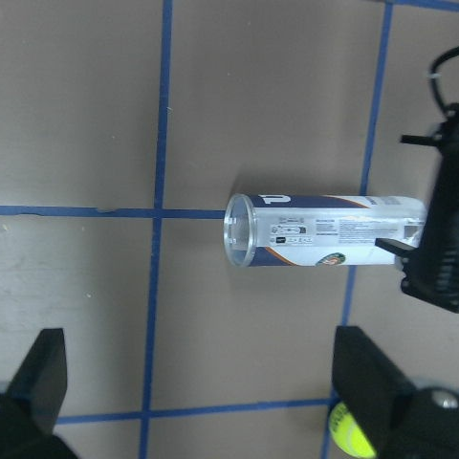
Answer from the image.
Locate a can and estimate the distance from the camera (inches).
(321,232), 17.2 inches
